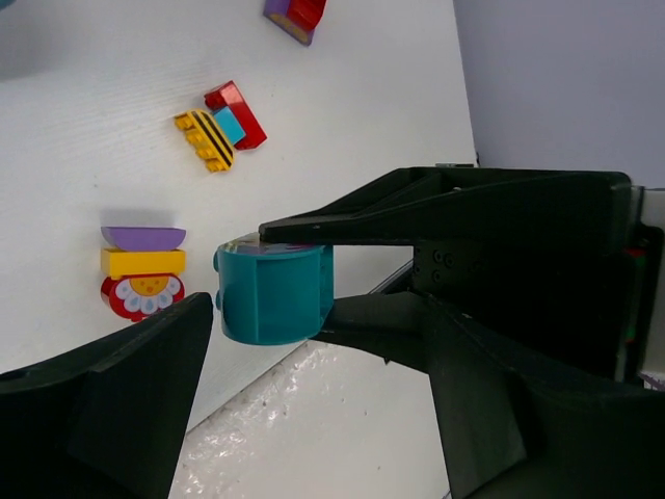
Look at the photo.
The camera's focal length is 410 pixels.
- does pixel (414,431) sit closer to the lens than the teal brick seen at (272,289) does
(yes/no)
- no
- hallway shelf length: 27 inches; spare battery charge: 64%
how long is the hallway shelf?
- the hallway shelf is 27 inches long.
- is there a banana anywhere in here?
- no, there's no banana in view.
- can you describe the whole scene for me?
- a black gripper reaches in from the right with a teal toy brick between its fingers. below it is a white surface with small groups of toy bricks in red, yellow, blue and purple, including one with a flower and one with black stripes. a plain grayish area shows past the edge of the surface at the upper right.
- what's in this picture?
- a black gripper is holding a teal toy brick over a white surface with some other colorful toy bricks on it.
